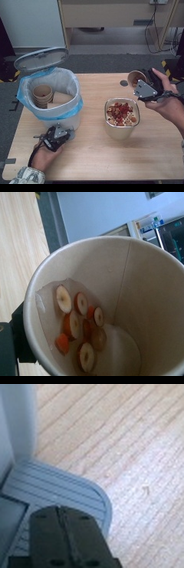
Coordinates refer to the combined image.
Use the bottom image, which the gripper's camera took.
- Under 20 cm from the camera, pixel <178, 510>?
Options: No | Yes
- Yes
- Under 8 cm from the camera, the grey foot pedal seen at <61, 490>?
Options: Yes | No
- No
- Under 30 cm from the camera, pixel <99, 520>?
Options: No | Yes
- Yes
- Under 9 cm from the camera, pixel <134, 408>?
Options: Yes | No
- No
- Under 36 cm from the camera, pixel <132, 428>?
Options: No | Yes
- Yes
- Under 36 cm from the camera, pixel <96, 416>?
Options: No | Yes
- Yes
